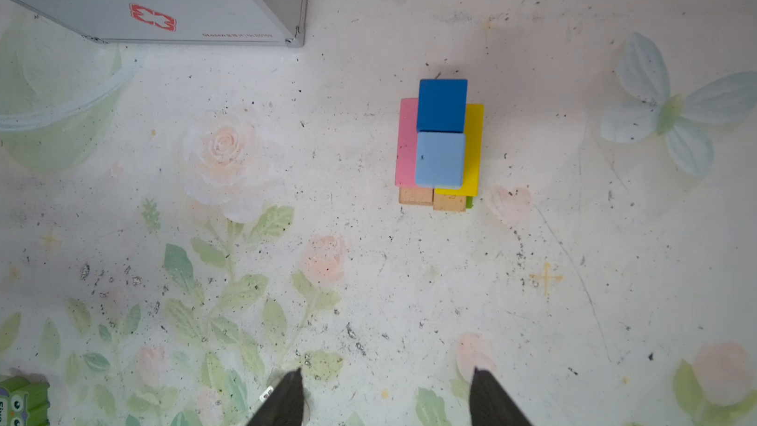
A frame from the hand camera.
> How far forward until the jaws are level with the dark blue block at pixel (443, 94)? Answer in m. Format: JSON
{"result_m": 0.138}
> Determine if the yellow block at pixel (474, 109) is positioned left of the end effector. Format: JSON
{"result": false}
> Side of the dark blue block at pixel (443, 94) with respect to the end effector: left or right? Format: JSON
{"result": "right"}
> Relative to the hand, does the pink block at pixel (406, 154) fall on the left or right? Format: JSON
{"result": "right"}
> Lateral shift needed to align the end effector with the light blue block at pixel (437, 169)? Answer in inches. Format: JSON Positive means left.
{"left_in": -1.3}
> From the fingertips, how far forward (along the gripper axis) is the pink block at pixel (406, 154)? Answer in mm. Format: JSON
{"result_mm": 158}
